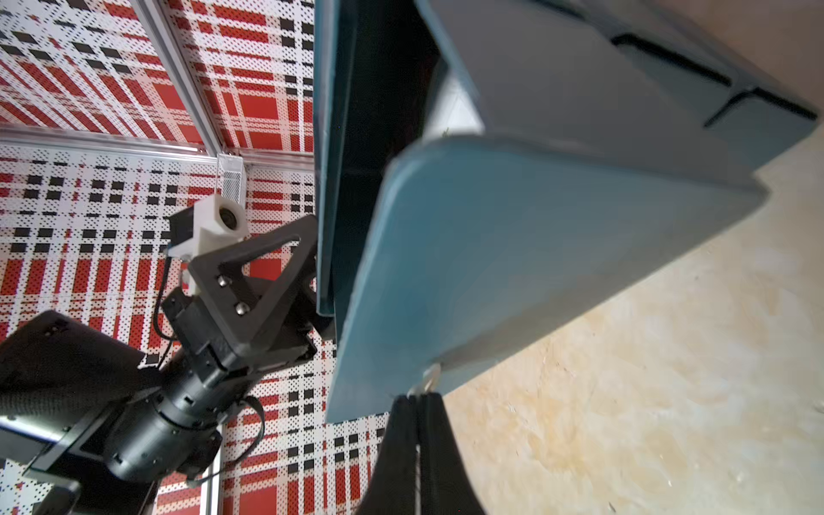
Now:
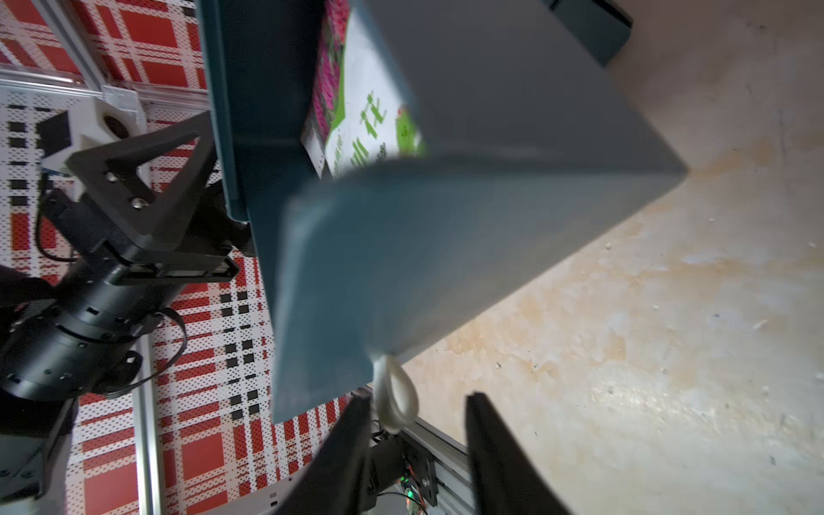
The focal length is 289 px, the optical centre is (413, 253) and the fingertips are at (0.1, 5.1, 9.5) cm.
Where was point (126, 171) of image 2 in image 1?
[234, 274]
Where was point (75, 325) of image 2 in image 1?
[173, 413]
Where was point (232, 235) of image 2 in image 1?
[315, 321]
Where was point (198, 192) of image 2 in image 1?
[293, 294]
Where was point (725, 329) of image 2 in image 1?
out of view
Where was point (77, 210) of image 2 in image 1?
[190, 313]
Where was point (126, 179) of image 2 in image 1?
[233, 282]
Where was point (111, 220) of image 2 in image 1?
[217, 325]
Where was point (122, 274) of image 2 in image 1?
[219, 379]
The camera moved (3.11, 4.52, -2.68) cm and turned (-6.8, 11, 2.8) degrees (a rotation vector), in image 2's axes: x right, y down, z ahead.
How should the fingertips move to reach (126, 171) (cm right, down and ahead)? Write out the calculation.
Same point in image 1: (234, 274)
Lens distortion: small
Without the rotation = (234, 274) rotated by (6.8, -11, -2.8) degrees = (147, 252)
Shift in y = 252 - 171 = 81 px
Pixels from centre = 252 - 253 = -1 px
Depth = (focal length * move down - pixels from centre * move ahead) / shift = (289 * 4.52 - (-1) * (-2.68)) / 81 = (1306.28 - 2.68) / 81 = 1303.6 / 81 = 16.1 cm
Right of the camera ≈ -16.1 cm
Down from the camera ≈ -4.3 cm
Offset = (right, down, depth) - fingertips = (-16.1, -4.3, 16.1) - (0.1, 5.1, 9.5) = (-16.2, -9.4, 6.6) cm
Would closing now pinch that exact spot? no
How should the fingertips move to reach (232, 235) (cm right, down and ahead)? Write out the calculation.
Same point in image 1: (315, 321)
Lens distortion: small, but non-square pixels can throw off triangulation
Estimated depth ≈ 24.4 cm
Right of the camera ≈ -15.4 cm
Down from the camera ≈ -1.4 cm
Offset = (right, down, depth) - fingertips = (-15.4, -1.4, 24.4) - (0.1, 5.1, 9.5) = (-15.5, -6.5, 14.9) cm
Would closing now pinch that exact spot? no
